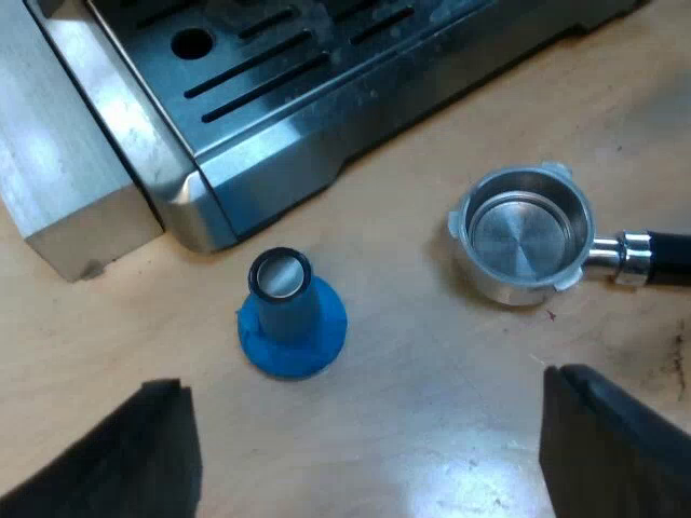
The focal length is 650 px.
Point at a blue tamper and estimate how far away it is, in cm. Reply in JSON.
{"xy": [292, 317], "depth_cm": 26.0}
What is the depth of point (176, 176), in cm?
28.3
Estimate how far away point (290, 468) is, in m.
0.29
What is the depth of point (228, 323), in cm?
31.5
